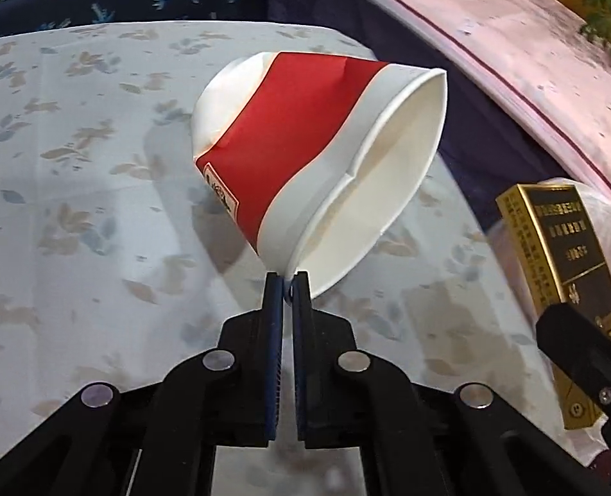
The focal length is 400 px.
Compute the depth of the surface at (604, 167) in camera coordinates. 313 mm
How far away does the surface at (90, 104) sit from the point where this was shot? 232 mm
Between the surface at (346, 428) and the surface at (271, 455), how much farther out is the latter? 90 mm
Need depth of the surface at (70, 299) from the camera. 171 mm
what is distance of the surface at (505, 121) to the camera 467 mm
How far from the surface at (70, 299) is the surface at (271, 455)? 121 mm
